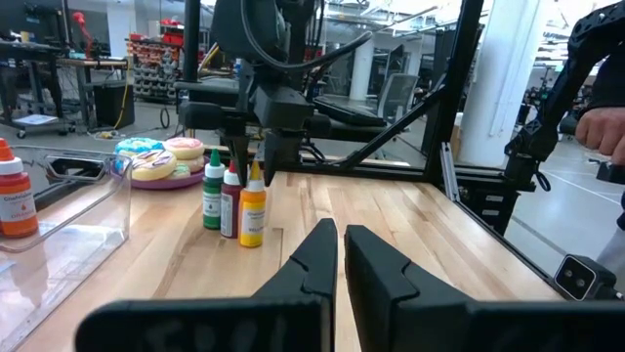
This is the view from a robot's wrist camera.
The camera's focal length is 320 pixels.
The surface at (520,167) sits 35.6 in from the camera.
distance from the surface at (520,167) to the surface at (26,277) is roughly 42.1 in
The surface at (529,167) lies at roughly 35.3 in from the camera.
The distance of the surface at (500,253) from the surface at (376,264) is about 20.3 in.
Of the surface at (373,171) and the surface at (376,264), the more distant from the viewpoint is the surface at (373,171).
